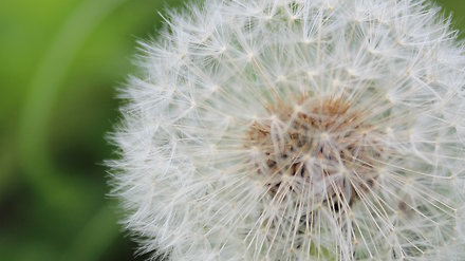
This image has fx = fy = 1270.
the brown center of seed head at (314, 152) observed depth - 0.139 metres
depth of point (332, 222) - 0.137 metres
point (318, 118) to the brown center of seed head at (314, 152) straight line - 0.004 metres
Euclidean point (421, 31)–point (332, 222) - 0.028 metres
